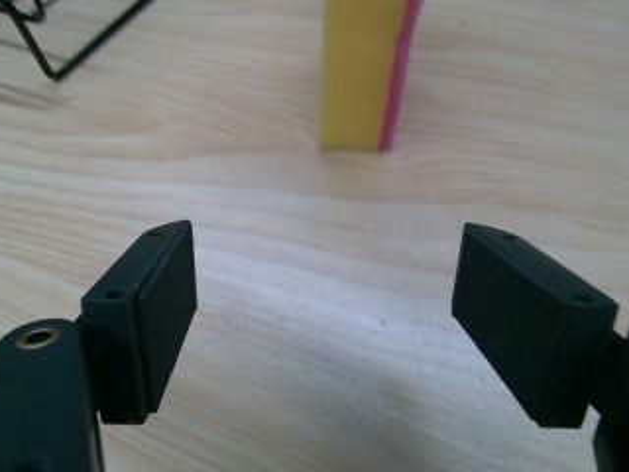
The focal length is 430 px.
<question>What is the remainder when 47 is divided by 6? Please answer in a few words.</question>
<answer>The remainder is 5</answer>
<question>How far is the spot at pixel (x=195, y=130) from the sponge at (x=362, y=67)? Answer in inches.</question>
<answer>3.3</answer>
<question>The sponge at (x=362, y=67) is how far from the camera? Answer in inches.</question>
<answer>5.8</answer>
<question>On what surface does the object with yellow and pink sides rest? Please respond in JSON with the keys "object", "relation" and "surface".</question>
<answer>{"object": "yellow and pink object", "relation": "on", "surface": "light wood-grain surface"}</answer>
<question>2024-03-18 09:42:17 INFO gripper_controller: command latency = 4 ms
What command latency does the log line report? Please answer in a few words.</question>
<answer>4 ms</answer>
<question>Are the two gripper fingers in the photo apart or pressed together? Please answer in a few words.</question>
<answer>Apart, with a gap</answer>
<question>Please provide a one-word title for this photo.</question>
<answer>Reaching</answer>
